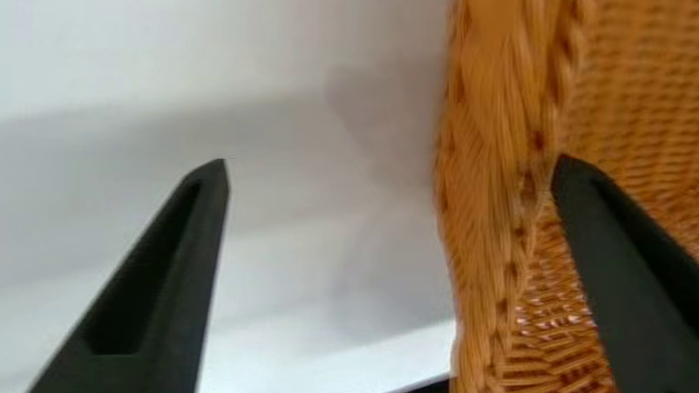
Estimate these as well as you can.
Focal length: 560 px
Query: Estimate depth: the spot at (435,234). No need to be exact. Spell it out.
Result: twenty-five centimetres
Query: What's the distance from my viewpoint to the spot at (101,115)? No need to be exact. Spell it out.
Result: eighteen centimetres
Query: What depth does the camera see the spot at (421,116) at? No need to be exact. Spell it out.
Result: twenty-two centimetres
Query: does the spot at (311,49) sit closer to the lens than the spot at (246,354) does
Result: yes
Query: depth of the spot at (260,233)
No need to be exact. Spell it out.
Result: twenty-two centimetres
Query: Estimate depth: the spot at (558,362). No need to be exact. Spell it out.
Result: twenty-two centimetres
